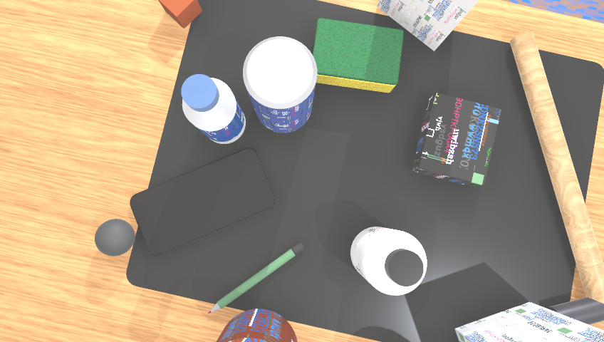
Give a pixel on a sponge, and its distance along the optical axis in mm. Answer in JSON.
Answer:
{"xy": [357, 55], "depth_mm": 455}

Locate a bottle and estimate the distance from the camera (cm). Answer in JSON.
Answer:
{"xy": [212, 108], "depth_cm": 37.0}

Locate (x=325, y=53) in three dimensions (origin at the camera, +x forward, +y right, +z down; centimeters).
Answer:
(45.5, 2.5, -12.9)

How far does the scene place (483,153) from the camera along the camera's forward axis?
456mm

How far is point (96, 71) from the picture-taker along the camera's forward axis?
48.7 cm

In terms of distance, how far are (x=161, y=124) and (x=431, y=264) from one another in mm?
348

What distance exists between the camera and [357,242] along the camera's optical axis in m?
0.44

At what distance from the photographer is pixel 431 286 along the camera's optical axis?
46.9cm

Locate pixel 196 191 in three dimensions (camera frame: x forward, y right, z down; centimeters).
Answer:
(46.7, -11.8, 2.3)

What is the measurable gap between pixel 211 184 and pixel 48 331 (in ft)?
0.79

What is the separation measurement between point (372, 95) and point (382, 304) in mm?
239

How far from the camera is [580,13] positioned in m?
1.42

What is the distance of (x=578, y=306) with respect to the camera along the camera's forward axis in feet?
1.47

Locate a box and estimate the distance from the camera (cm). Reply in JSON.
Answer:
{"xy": [456, 140], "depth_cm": 45.7}

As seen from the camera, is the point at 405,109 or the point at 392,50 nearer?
the point at 392,50

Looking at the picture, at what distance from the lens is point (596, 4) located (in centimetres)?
142.7

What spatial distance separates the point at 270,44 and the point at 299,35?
13.9 centimetres

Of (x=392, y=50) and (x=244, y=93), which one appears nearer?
(x=392, y=50)

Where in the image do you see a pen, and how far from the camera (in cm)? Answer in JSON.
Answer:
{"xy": [258, 277], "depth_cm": 45.8}

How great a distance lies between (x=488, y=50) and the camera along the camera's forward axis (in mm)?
497
